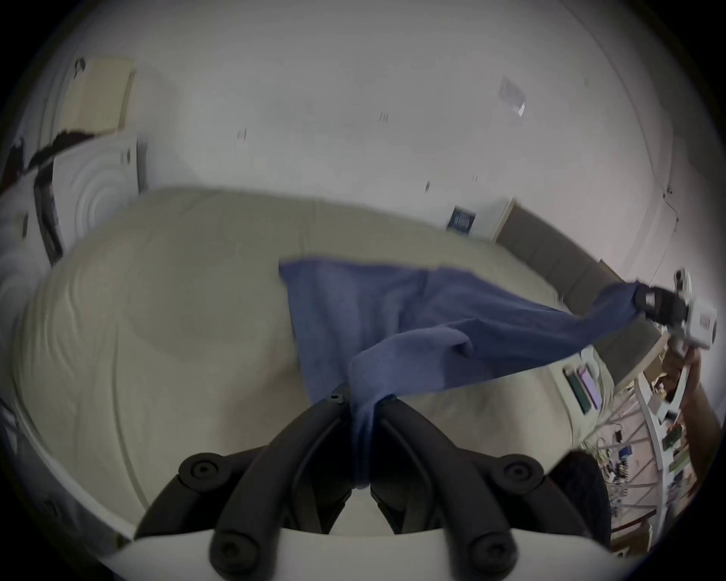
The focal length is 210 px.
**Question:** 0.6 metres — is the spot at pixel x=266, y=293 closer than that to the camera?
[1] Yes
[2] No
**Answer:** [1] Yes

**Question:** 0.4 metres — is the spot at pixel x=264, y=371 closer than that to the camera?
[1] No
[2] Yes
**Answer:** [2] Yes

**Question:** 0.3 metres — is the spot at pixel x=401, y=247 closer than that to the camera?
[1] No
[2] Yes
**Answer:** [1] No

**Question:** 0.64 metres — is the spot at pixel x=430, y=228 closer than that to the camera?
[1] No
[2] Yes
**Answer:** [1] No

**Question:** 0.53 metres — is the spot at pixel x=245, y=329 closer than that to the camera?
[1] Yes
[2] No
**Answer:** [1] Yes

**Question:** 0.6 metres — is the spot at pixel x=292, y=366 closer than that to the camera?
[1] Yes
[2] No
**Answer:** [1] Yes

